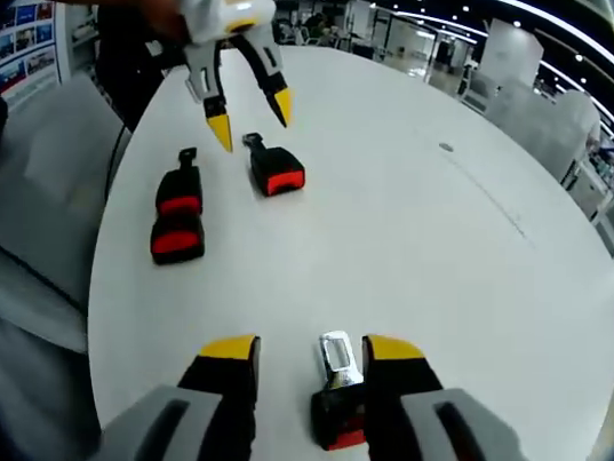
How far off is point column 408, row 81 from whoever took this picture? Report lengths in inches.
33.5 inches.
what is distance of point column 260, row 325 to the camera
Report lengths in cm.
17.9 centimetres.
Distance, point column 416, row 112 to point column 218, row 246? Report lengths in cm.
59.8 centimetres.
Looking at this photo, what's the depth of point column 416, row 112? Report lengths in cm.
54.6 centimetres.
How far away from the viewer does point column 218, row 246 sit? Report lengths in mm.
223 millimetres.
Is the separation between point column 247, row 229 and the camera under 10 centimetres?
No.
